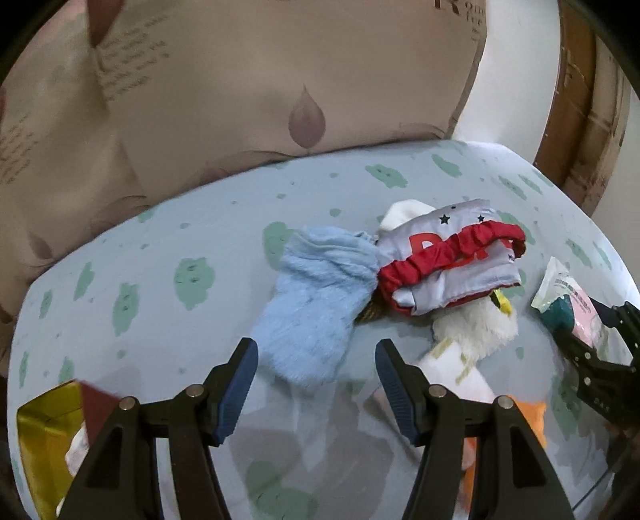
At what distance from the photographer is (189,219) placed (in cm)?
28.1

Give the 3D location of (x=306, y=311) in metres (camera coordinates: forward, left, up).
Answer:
(0.159, 0.006, -0.023)

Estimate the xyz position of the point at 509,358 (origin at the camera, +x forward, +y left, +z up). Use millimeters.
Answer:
(149, -162, -69)

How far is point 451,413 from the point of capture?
6.0cm

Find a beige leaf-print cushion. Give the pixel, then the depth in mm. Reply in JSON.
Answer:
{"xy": [240, 100], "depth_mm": 239}

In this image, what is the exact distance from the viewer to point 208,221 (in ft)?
0.906

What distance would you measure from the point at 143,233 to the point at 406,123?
17.25 inches

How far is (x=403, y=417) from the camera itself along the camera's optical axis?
0.239ft

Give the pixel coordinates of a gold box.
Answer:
(44, 436)

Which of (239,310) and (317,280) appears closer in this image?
(317,280)

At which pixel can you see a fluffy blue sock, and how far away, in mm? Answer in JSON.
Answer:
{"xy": [312, 304], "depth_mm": 161}

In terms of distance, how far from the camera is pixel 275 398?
0.152 meters

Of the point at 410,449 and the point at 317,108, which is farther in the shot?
the point at 317,108

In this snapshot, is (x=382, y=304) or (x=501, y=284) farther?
(x=382, y=304)

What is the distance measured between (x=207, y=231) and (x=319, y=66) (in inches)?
10.16

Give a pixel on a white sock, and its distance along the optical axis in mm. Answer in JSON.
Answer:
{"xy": [404, 212], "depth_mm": 219}

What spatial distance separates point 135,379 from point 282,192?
0.269 metres

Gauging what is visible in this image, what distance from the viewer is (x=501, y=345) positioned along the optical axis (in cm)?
13.3

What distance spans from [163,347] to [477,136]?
682 millimetres

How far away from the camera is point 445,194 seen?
11.22 inches

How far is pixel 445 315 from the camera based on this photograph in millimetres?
159
